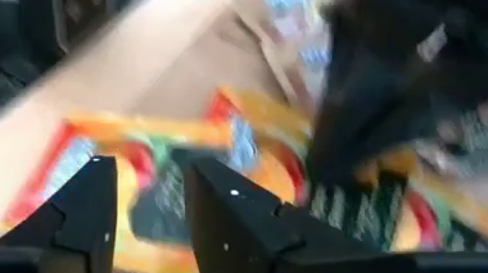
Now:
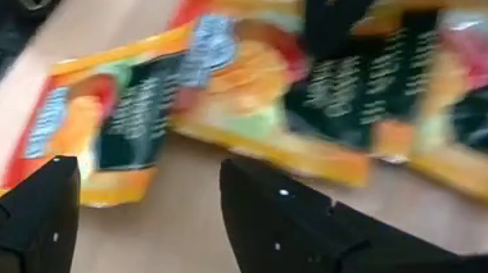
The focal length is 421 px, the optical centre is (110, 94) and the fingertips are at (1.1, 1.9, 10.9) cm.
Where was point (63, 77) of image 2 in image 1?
[88, 128]
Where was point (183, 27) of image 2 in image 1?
[215, 122]
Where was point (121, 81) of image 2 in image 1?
[159, 157]
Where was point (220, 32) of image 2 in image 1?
[245, 137]
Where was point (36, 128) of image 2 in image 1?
[55, 172]
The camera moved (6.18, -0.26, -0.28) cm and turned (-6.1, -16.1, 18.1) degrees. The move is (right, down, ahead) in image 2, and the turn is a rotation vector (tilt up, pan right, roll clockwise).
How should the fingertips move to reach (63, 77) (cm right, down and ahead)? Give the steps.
Match in image 1: (88, 128)
Lens distortion: small
Corrected for the turn = (88, 128) rotated by (6.1, 16.1, -18.1) degrees = (211, 70)
Disparity in x = 211 - 63 = 148 px
Pixels from centre = 211 - 110 = 101 px
Depth = (focal length · move right - pixels from centre · move ahead) / disparity = (421 · 6.18 - 101 · (-0.28)) / 148 = (2601.78 - (-28.28)) / 148 = 2630.06 / 148 = 17.8 cm
Right of the camera = (x - centre x) · depth / focal length = (63 - 110) · 17.8 / 421 = -2.0 cm
Down from the camera = (y - centre y) · depth / focal length = (77 - 94) · 17.8 / 421 = -0.7 cm
Offset = (right, down, depth) - fingertips = (-2.0, -0.7, 17.8) - (1.1, 1.9, 10.9) = (-3.1, -2.6, 6.9) cm
Would the fingertips close on that exact spot? no
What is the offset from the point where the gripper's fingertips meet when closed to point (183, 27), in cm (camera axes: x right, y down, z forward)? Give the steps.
Match in image 1: (215, 122)
Lens distortion: small
Corrected for the turn = (215, 122) rotated by (6.1, 16.1, -18.1) degrees = (349, 20)
Disparity in x = 349 - 183 = 166 px
Pixels from centre = 349 - 110 = 239 px
Depth = (focal length · move right - pixels from centre · move ahead) / disparity = (421 · 6.18 - 239 · (-0.28)) / 166 = (2601.78 - (-66.92)) / 166 = 2668.7 / 166 = 16.1 cm
Right of the camera = (x - centre x) · depth / focal length = (183 - 110) · 16.1 / 421 = 2.8 cm
Down from the camera = (y - centre y) · depth / focal length = (27 - 94) · 16.1 / 421 = -2.6 cm
Offset = (right, down, depth) - fingertips = (2.8, -2.6, 16.1) - (1.1, 1.9, 10.9) = (1.7, -4.5, 5.2) cm
Would the fingertips close on that exact spot? no
